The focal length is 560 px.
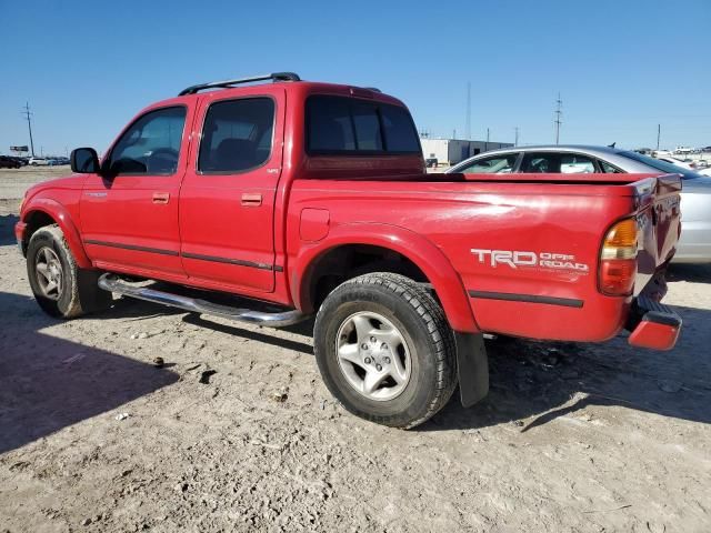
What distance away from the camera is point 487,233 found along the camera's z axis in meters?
2.65

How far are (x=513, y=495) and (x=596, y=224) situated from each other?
4.16 ft

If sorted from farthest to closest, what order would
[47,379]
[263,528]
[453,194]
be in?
1. [47,379]
2. [453,194]
3. [263,528]

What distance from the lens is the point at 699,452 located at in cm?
289

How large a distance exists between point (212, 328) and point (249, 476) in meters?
2.46

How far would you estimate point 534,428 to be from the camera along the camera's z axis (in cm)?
316

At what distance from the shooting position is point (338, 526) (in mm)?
2334

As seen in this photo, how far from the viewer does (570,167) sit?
636cm

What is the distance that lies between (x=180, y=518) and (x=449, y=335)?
1.53 m

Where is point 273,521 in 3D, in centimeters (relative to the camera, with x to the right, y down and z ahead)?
(-35, 108, 237)

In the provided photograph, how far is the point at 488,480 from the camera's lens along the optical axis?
266 centimetres

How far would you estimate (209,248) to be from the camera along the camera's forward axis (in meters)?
3.95

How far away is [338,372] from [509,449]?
1.03m

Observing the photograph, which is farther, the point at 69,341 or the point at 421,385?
the point at 69,341

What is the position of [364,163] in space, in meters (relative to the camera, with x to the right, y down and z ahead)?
(0.07, -0.77, 4.16)

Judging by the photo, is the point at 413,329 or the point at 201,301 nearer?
the point at 413,329

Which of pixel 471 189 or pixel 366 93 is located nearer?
pixel 471 189

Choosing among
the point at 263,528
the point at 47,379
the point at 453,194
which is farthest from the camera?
the point at 47,379

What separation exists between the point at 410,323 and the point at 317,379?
120cm

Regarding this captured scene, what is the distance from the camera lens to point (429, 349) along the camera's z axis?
288cm

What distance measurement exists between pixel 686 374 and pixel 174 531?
342 cm

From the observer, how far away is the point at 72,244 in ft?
16.4

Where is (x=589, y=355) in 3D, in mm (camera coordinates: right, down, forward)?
(1765, 675, 4203)
